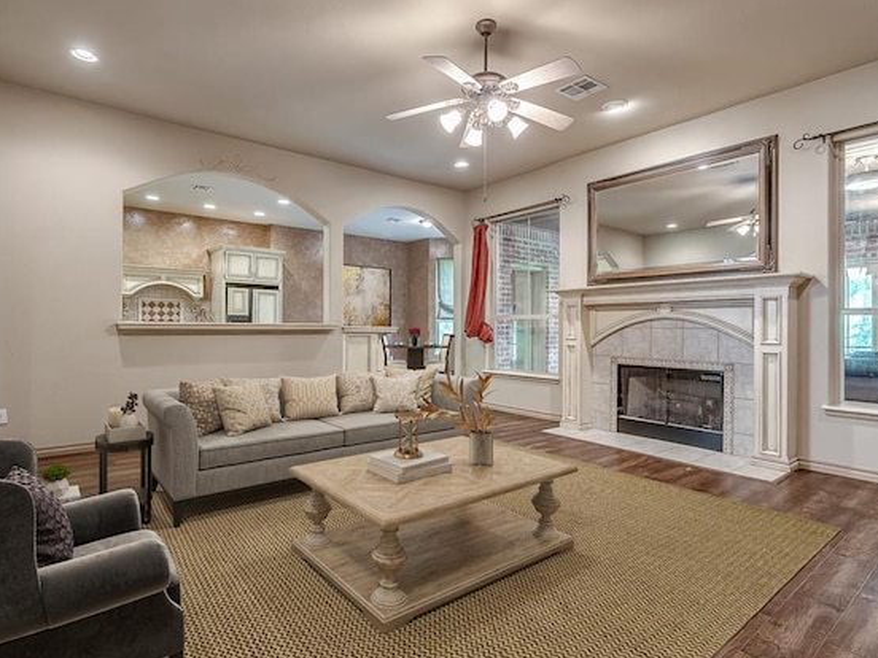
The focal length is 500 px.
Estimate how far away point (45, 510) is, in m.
1.506
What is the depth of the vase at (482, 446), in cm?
251.6
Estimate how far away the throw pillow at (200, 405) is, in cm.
325.8
